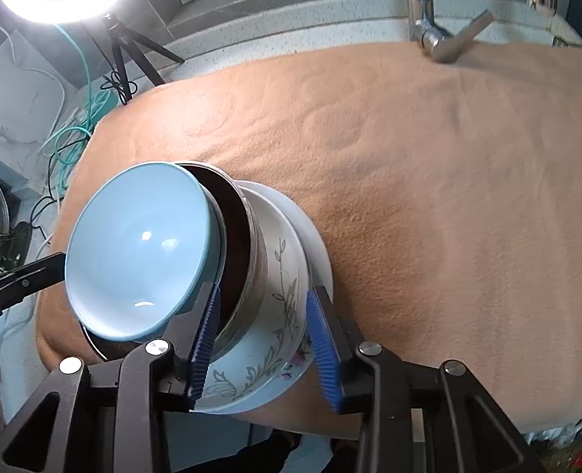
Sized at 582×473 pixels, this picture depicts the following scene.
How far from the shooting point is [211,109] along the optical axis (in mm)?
352

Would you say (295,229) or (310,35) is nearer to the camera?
(295,229)

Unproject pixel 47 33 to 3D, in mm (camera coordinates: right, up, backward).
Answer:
(-550, 466, -371)

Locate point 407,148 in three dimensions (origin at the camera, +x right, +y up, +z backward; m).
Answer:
(0.113, 0.081, -0.255)

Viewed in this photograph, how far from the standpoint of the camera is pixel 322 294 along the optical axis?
114 millimetres

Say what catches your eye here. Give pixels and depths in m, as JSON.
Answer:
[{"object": "flowered white bowl", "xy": [283, 278], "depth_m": 0.212}, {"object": "steel bowl", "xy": [255, 259], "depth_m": 0.149}]

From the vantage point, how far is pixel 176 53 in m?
0.48

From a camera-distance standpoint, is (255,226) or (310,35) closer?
(255,226)

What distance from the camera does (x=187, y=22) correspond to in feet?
1.40

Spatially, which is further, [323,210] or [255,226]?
[323,210]

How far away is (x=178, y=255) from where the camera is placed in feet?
0.48

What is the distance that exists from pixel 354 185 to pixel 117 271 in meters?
0.20

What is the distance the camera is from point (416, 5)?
0.25 meters

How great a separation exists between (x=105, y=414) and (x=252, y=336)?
0.15 meters

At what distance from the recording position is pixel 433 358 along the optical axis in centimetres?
19.0

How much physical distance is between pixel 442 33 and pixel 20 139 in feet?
2.67

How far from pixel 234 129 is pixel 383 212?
19.6cm

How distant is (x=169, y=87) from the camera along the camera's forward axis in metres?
0.41
